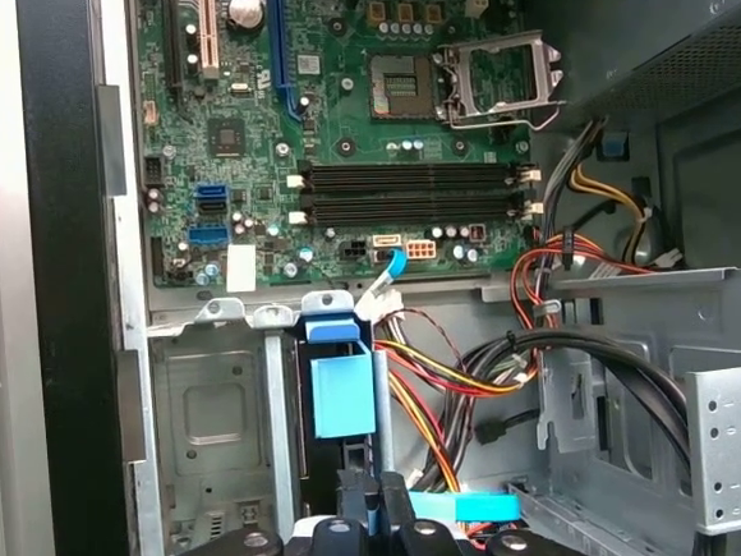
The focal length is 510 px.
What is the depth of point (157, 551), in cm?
14.5
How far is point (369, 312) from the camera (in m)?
0.254
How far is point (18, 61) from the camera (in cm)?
13.4
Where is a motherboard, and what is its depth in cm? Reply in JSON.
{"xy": [304, 155], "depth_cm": 30.4}
